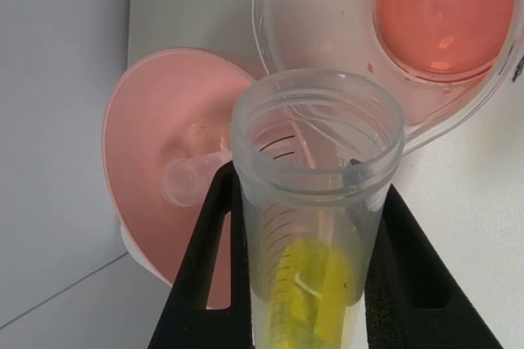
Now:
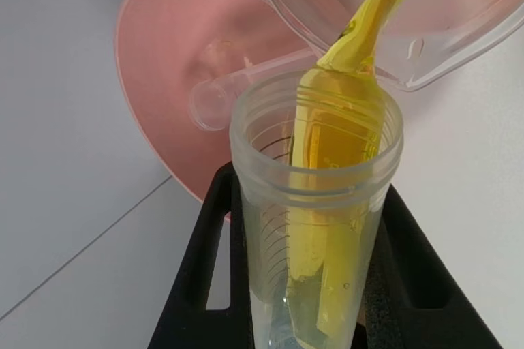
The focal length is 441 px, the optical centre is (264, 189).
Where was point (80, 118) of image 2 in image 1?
[48, 183]
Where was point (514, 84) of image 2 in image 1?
[458, 189]
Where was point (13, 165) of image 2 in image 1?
out of view
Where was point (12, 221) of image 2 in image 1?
out of view
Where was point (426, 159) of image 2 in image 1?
hidden
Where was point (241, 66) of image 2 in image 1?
[216, 149]
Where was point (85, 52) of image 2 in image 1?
[68, 120]
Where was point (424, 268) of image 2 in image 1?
on the gripper
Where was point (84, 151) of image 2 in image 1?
[44, 216]
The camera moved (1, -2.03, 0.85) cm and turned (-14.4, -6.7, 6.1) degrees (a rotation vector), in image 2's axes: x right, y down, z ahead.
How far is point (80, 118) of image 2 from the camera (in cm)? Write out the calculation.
Match in image 1: (48, 183)
Lens distortion: small
Without the rotation = (48, 183) rotated by (14.4, 6.7, -6.1) degrees = (98, 93)
Disparity in y = 93 − 118 = -25 px
Pixels from centre = 93 − 189 = -96 px
Depth = (focal length × move down − pixels from centre × move ahead) / disparity = (441 × (-2.03) − (-96) × 0.85) / (-25) = (-895.23 − (-81.6)) / (-25) = -813.63 / (-25) = 32.5 cm
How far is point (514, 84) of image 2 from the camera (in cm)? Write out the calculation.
Match in image 1: (458, 189)
Lens distortion: small
Without the rotation = (458, 189) rotated by (14.4, 6.7, -6.1) degrees = (525, 46)
Disparity in y = 46 − 84 = -38 px
Pixels from centre = 46 − 189 = -143 px
Depth = (focal length × move down − pixels from centre × move ahead) / disparity = (441 × (-2.03) − (-143) × 0.85) / (-38) = (-895.23 − (-121.55)) / (-38) = -773.68 / (-38) = 20.4 cm
